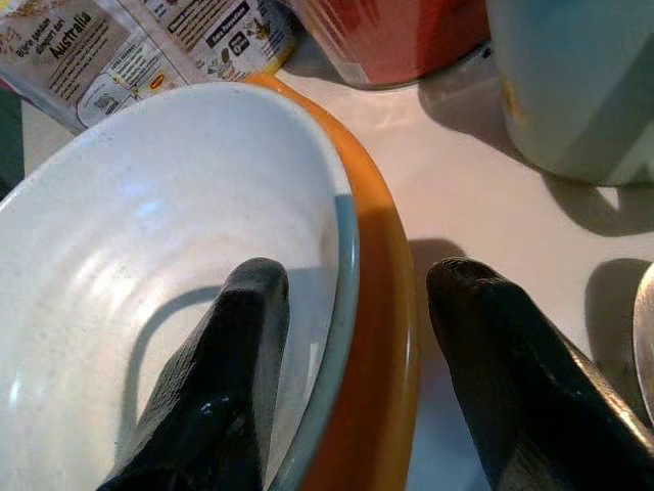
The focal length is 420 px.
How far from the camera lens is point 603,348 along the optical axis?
11.4cm

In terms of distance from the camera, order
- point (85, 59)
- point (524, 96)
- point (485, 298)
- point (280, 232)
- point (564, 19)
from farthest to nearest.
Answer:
point (85, 59) → point (280, 232) → point (524, 96) → point (564, 19) → point (485, 298)

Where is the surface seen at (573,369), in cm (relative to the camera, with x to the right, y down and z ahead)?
(3.6, 1.9, 6.0)

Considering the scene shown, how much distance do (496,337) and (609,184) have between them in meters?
0.097

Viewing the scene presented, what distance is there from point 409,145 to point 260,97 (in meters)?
0.084

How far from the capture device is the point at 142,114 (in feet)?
0.488

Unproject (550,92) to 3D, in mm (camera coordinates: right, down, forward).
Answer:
(63, -42, 115)

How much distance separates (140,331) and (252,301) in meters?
0.111

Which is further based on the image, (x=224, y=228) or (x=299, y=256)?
(x=224, y=228)

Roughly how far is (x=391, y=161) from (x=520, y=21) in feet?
0.290

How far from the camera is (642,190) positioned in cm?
12.9

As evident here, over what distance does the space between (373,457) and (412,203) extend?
11.2 centimetres

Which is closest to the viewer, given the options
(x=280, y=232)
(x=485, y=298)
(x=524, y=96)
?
(x=485, y=298)

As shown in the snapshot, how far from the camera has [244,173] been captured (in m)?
0.147

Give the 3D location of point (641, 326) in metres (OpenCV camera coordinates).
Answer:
(0.075, 0.021, 0.097)

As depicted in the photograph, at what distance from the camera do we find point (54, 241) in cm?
16.1

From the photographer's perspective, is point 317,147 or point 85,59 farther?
point 85,59

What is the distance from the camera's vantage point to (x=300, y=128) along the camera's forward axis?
0.373ft

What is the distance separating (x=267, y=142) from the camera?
0.436 ft

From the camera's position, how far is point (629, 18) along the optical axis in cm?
8.7

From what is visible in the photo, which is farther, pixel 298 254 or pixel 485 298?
pixel 298 254

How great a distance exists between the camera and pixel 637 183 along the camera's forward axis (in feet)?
0.420

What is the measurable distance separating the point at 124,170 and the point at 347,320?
0.405 ft
